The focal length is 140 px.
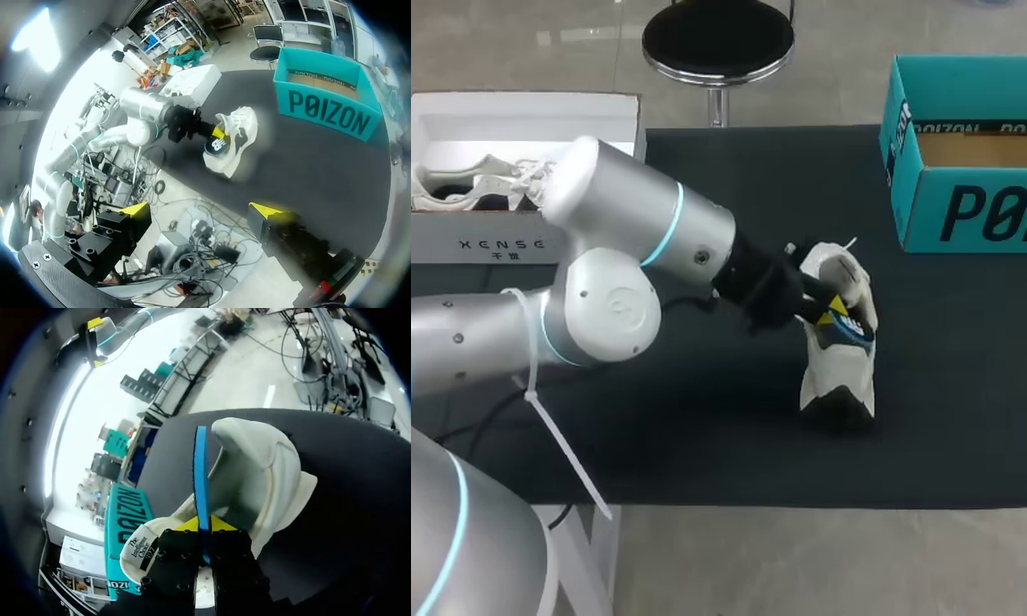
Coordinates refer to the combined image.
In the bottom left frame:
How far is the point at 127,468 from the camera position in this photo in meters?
2.315

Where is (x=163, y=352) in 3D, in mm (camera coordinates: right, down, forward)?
(-957, -2576, 2182)

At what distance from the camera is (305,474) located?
127 mm

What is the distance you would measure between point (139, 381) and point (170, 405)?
3.278 ft

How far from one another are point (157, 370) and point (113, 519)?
108.18 inches

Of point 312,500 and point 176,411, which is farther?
point 176,411

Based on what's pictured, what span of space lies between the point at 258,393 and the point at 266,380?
24.3cm

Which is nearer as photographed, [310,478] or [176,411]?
[310,478]

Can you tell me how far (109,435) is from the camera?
2.013m

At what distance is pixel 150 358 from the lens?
212.4 cm

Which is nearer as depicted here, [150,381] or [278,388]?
[278,388]

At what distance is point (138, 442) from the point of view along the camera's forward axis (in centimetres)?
248.1

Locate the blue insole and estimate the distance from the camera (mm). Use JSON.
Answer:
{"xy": [201, 469], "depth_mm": 90}

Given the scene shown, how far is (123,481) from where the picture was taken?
2.211 metres

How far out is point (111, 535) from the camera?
23.9cm

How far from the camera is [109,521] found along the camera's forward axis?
274 mm

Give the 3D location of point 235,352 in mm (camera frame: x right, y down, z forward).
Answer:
(617, -2365, 2081)

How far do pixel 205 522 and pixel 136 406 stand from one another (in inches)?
119.92
